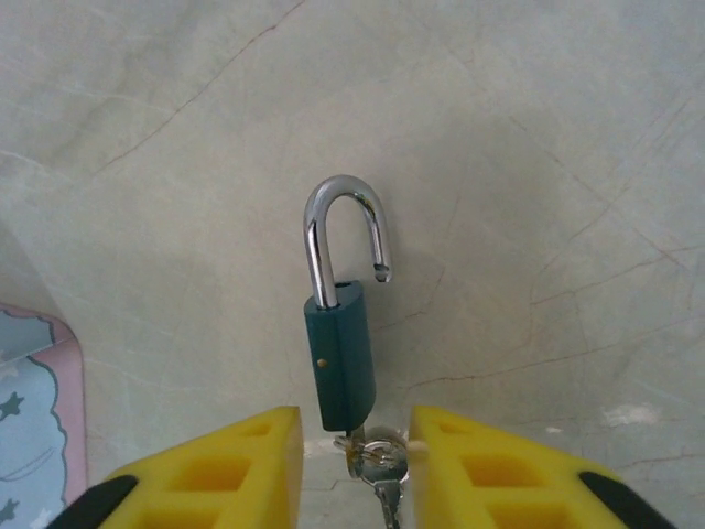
Straight-line distance, the chrome shackle @ [344, 237] to the padlock @ [339, 355]: 2.8cm.
Straight-line distance, the key @ [380, 454] to the spot at pixel [296, 395]: 2.6cm.
Straight-line distance, the spot at pixel [458, 148] to the spot at pixel [322, 388]: 5.7cm.
Straight-line distance, the spot at pixel [361, 89] to the spot at pixel [355, 399]: 6.5cm.
Straight-line distance, the spot at pixel [538, 74] to the spot at pixel [563, 477]: 7.0cm.
The depth of the chrome shackle @ [344, 237] is 10.0cm.
In camera coordinates, the key @ [380, 454] has a depth of 10.7cm.
